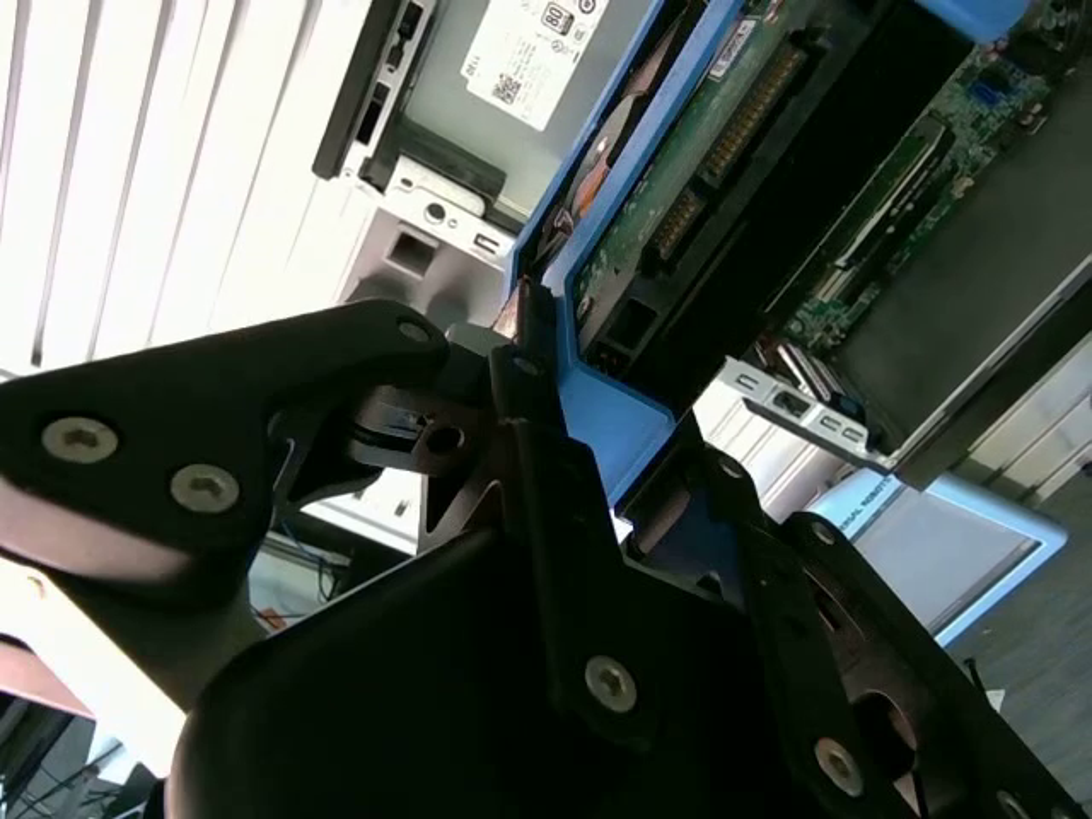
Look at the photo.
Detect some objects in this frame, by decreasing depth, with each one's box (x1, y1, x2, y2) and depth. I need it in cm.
1. green circuit board: [785, 48, 1053, 353]; 41.3 cm
2. green circuit board: [575, 0, 816, 322]; 11.7 cm

